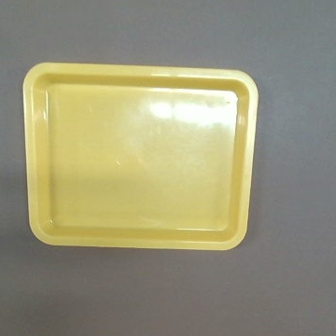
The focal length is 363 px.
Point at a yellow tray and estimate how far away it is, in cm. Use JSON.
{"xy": [138, 156], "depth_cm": 55.4}
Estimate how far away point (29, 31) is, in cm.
51.3
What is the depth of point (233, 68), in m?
0.53
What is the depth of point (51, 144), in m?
0.55
